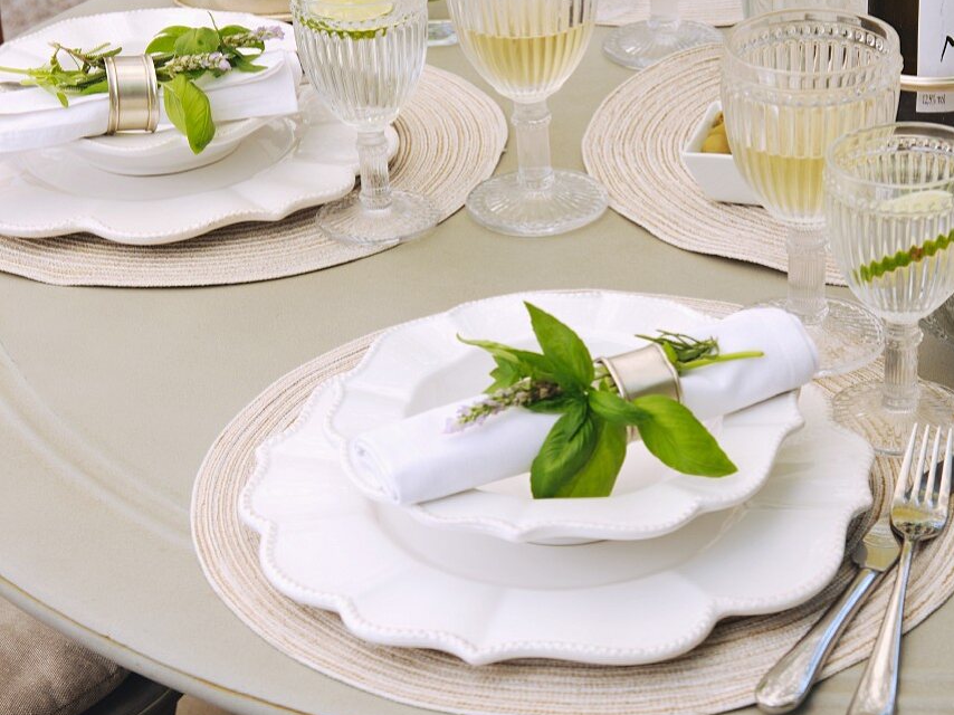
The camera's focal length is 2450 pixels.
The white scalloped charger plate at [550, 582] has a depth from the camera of 1.08 m.
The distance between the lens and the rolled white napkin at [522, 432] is 1.09 m.
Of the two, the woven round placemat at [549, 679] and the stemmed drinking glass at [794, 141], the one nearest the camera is the woven round placemat.
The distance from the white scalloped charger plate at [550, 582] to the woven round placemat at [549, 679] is 0.05 m.
